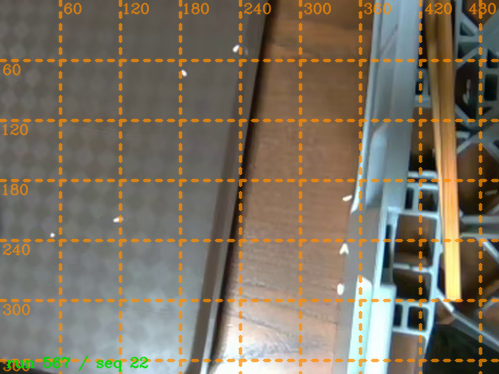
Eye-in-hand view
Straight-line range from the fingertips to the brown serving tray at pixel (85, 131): twenty-six centimetres.
